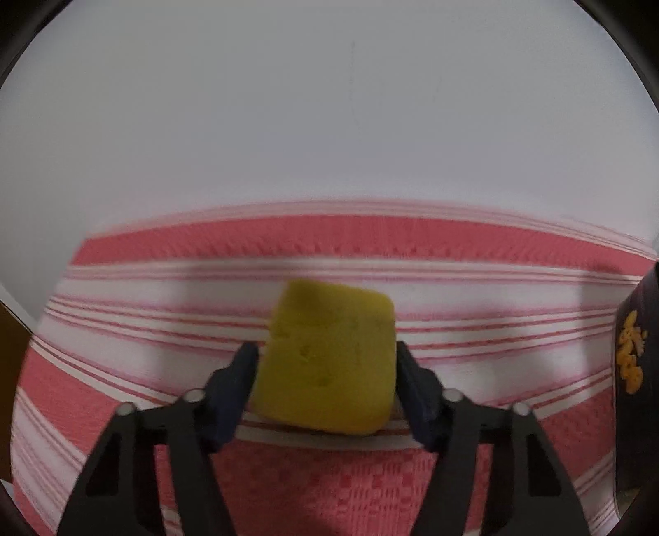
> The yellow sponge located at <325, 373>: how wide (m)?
0.049 metres
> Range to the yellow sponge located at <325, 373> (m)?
0.086 metres
